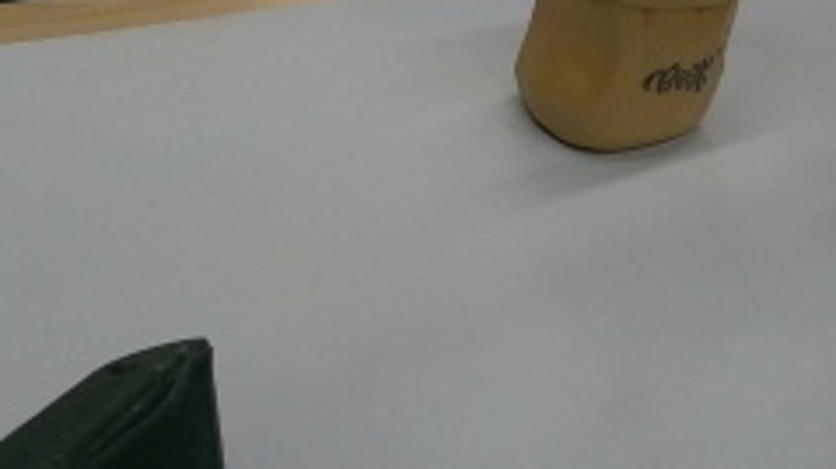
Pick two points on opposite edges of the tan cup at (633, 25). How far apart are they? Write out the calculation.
Real size ≈ 7.6 cm
Edges: (536, 0), (725, 50)
Size in the image = sqrt((725 - 536)^2 + (50 - 0)^2) = 196 px
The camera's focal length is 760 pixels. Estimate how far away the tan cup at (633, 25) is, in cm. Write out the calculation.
Depth = focal length * real size / size in the image = 760 * 7.6 / 196 = 29.5 cm
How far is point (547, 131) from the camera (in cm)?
31.7
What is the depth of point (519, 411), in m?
0.21
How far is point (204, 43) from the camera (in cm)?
34.2
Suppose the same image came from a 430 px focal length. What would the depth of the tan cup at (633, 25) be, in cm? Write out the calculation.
Depth = focal length * real size / size in the image = 430 * 7.6 / 196 = 16.7 cm
